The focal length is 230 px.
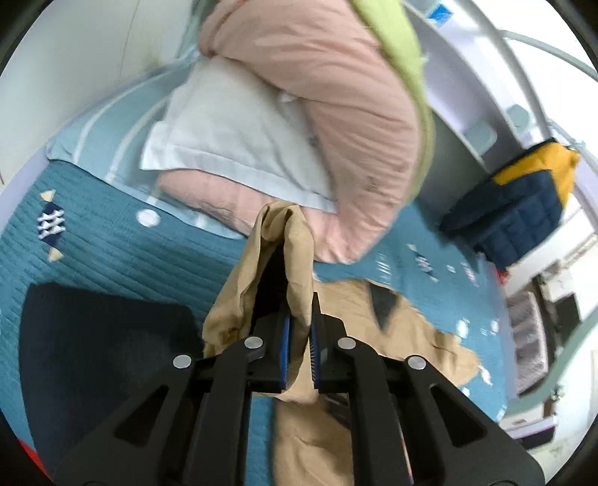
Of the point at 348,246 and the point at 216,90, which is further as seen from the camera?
the point at 348,246

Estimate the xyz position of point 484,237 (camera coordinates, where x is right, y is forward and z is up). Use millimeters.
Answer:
(801, 758, 16)

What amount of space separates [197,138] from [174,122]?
5.1 centimetres

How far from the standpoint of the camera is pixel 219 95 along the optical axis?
0.30 meters

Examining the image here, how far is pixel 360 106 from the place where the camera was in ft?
0.95

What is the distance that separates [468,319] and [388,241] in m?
0.56

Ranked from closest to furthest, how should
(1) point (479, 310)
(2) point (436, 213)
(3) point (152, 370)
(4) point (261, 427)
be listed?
(3) point (152, 370) < (4) point (261, 427) < (1) point (479, 310) < (2) point (436, 213)

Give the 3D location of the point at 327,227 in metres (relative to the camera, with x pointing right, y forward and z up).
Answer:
(0.052, 0.434, 0.028)

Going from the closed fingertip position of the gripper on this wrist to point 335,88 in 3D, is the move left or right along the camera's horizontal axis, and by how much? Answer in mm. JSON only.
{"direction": "right", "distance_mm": 52}

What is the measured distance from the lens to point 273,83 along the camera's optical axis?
12.00 inches

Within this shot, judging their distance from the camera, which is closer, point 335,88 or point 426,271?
point 335,88

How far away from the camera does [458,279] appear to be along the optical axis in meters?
0.87

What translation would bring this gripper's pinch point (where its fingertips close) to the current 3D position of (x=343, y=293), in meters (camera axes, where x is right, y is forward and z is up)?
(0.093, 0.347, -0.076)

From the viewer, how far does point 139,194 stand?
354mm

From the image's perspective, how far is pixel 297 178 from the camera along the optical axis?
0.39 meters

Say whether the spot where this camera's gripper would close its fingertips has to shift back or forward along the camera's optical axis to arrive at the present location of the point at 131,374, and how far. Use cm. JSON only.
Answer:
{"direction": "forward", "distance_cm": 2.6}

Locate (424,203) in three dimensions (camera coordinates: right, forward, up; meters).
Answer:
(0.655, 1.073, 0.203)

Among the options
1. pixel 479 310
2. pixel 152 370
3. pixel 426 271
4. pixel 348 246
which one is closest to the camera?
pixel 152 370

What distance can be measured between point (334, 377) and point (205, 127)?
14.11 inches

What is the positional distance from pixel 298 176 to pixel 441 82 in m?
0.77

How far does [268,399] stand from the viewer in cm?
30.4

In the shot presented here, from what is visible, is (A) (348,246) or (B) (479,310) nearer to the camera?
(A) (348,246)

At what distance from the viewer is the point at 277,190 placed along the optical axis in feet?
1.27

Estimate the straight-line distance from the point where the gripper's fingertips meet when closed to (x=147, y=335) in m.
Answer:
0.18

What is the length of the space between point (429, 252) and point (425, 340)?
1.370 feet

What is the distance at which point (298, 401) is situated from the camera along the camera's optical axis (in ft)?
0.97

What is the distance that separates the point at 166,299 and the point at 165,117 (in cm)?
29.2
